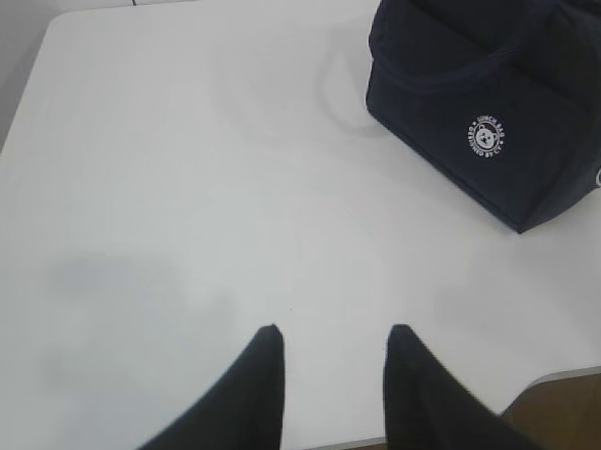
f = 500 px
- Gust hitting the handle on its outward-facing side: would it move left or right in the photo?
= left
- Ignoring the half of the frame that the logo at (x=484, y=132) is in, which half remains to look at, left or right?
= left
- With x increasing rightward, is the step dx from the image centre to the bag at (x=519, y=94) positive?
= yes
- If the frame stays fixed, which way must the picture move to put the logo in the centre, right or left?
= left
